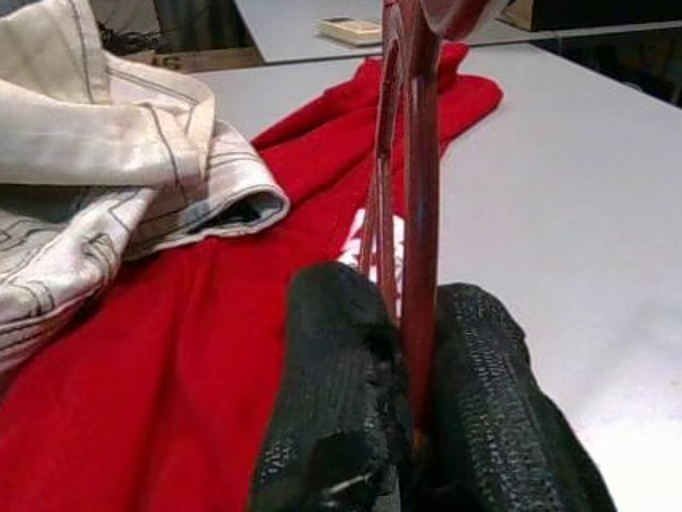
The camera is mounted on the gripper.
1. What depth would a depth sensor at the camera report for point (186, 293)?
around 283 millimeters
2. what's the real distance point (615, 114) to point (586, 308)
around 286 millimeters
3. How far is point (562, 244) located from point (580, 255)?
around 13 millimeters
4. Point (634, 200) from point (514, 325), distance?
around 346 millimeters
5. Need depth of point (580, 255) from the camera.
around 335 millimeters
